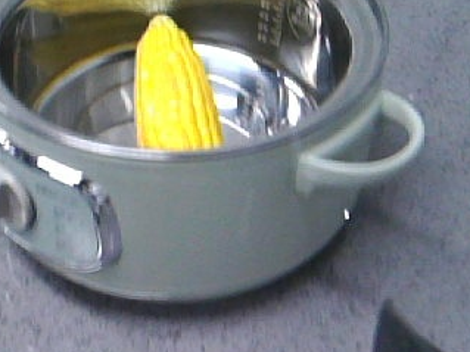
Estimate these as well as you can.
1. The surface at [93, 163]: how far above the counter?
The surface at [93, 163] is 0.128 m above the counter.
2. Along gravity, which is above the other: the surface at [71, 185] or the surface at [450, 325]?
Of the surface at [71, 185] and the surface at [450, 325], the surface at [71, 185] is higher.
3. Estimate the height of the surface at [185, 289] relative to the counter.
The surface at [185, 289] is 0.040 m above the counter.
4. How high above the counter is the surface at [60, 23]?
Measured up from the counter, the surface at [60, 23] is at 0.092 m.
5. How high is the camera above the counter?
The camera is 0.364 m above the counter.
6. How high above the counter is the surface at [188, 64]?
Measured up from the counter, the surface at [188, 64] is at 0.090 m.
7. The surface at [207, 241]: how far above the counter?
The surface at [207, 241] is 0.079 m above the counter.
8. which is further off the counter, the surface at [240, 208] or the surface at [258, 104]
Of the surface at [240, 208] and the surface at [258, 104], the surface at [240, 208] is higher.
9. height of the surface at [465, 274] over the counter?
Relative to the counter, the height of the surface at [465, 274] is 0.000 m.
